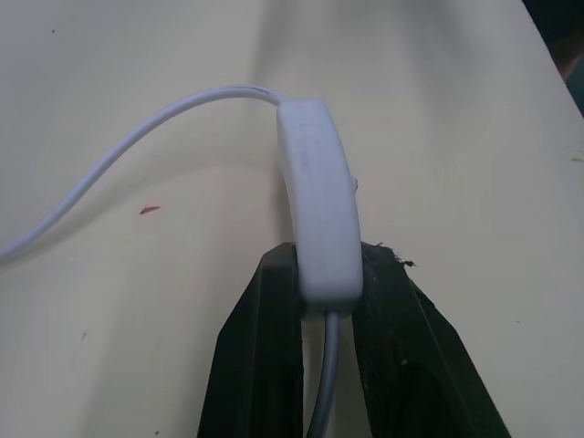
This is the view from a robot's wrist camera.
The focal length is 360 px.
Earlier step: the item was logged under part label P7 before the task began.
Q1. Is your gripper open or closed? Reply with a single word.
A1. Closed

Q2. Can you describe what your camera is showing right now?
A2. A white oblong object with a cord coming out of each end is in front of two dark gripper fingers. Beneath it is a pale surface with a small red mark and a few dark specks.

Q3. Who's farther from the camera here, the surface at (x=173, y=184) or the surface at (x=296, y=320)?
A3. The surface at (x=173, y=184), I'd say.

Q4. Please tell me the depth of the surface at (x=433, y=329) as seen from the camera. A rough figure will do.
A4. I'd estimate 7 centimeters.

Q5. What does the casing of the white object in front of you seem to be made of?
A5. It seems to be made of smooth white plastic.

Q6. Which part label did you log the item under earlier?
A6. The item was logged under part label P7.

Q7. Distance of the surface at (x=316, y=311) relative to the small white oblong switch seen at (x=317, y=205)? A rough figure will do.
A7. That's roughly 2 centimeters.

